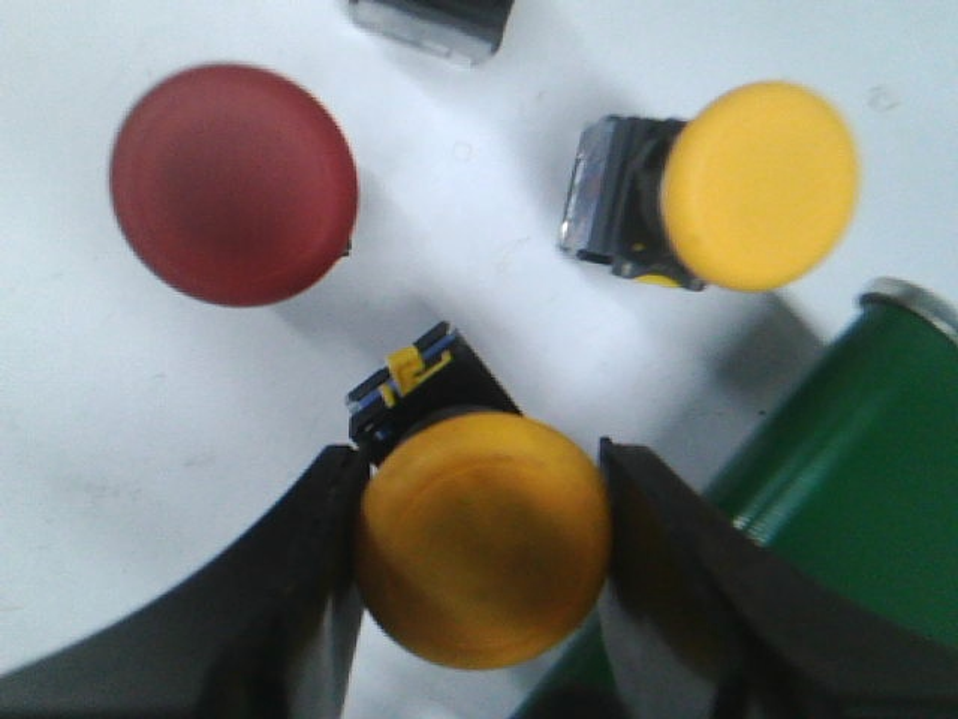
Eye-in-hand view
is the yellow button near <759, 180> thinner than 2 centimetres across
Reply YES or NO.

NO

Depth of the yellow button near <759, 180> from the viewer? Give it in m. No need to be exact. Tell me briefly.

Measured from the camera, the yellow button near <759, 180> is 0.13 metres away.

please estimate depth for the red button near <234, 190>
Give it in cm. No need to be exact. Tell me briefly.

The estimated depth of the red button near <234, 190> from the camera is 12 centimetres.

